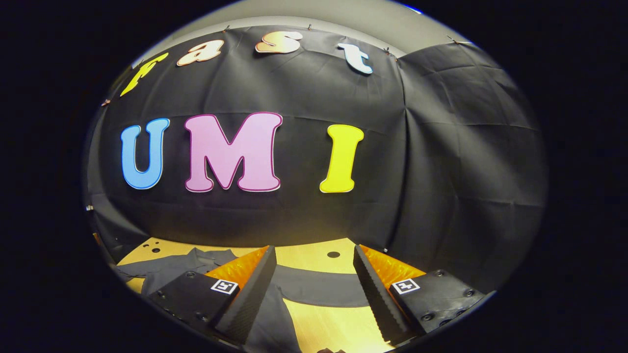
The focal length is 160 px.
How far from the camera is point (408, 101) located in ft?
2.11

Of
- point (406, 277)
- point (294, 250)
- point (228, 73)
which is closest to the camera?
point (406, 277)

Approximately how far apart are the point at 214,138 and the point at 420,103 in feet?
3.10

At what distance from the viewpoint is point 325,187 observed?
63.4 centimetres

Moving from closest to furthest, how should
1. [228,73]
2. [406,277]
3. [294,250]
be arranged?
[406,277] → [228,73] → [294,250]

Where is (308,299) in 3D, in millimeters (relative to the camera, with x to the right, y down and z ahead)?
(-15, 383, 323)

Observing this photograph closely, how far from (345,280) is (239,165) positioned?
0.57m

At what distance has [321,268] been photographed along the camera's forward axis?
50.1 cm

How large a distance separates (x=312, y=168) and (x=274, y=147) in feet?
0.55

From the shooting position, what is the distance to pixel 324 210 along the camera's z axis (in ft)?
2.20

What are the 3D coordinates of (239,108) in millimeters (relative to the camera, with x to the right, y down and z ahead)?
(-255, -279, 438)

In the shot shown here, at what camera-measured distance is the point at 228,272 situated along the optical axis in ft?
0.27

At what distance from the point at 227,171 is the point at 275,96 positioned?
33.9 cm

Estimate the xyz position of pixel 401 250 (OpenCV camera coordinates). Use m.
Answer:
(0.491, 0.443, 0.703)

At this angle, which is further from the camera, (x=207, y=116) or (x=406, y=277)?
(x=207, y=116)

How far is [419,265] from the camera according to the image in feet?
1.90

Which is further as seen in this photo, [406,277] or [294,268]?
[294,268]

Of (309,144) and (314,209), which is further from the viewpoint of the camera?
(314,209)

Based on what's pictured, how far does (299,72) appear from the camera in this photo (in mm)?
462

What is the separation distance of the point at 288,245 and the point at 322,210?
249mm

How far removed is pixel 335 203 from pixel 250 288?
0.62m

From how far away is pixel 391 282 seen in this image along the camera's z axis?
0.234 ft

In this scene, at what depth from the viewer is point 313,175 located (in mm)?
601
